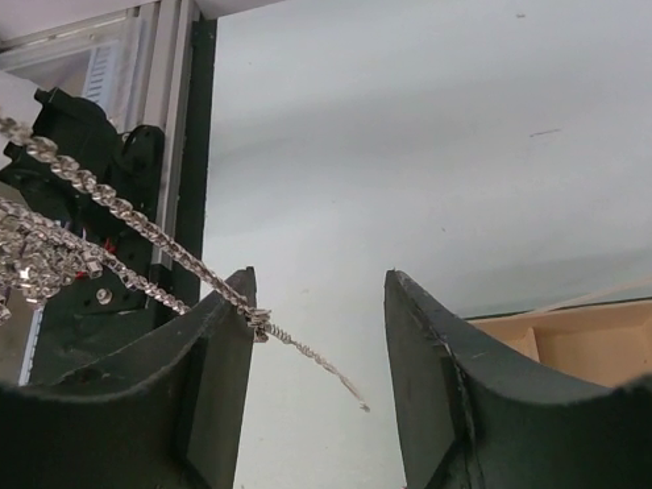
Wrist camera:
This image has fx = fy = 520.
- d_depth(the spot at pixel (220, 54), the spot at pixel (441, 419)) (centimeters): 50.0
- closest between the spot at pixel (250, 237) and the spot at pixel (368, 397): spot at pixel (368, 397)
- the spot at pixel (422, 340) → the spot at pixel (441, 419) length (centimeters): 1.9
- the spot at pixel (422, 340) depth value (centimeters): 9.3
- lens-to-spot at pixel (270, 456) distance (centimeters): 38.5
